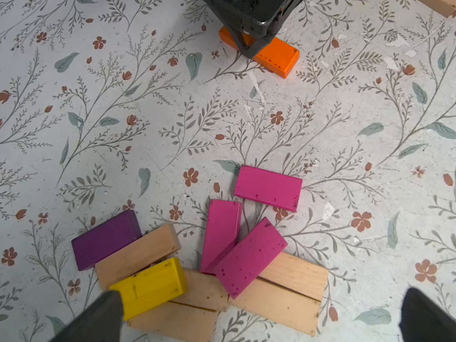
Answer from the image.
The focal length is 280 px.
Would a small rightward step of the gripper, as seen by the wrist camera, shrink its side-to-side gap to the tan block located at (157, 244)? No
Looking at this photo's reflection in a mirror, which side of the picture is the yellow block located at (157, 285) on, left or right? Right
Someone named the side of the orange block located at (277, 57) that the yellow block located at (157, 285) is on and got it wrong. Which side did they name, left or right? Right
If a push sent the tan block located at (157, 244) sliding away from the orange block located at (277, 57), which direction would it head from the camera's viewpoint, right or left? Left
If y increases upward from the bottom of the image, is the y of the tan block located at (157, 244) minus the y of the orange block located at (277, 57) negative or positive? Negative
